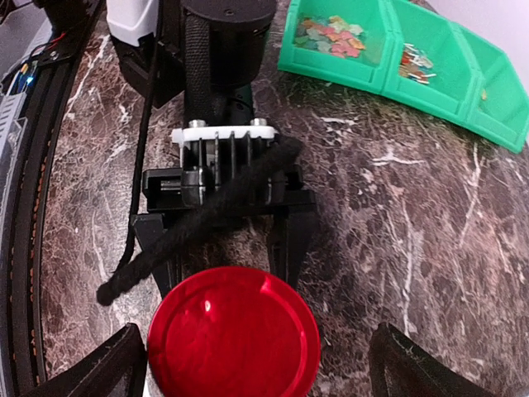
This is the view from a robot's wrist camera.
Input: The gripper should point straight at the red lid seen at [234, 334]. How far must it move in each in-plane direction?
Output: Correction is 8 mm to the left and 5 mm up.
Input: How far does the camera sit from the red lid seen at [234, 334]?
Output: 91 mm.
